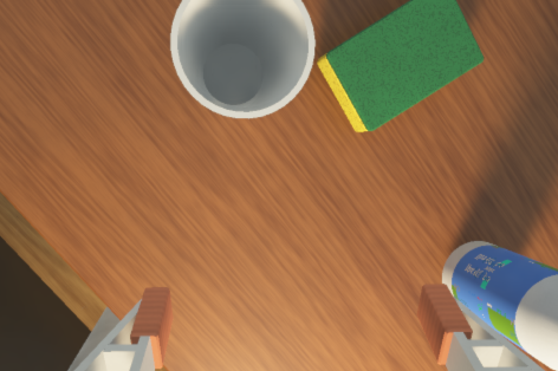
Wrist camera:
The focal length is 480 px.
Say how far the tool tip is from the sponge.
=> 0.233 meters.
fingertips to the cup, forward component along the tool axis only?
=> 0.239 meters.
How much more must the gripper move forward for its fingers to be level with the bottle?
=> 0.101 meters.
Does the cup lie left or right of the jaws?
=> Left.
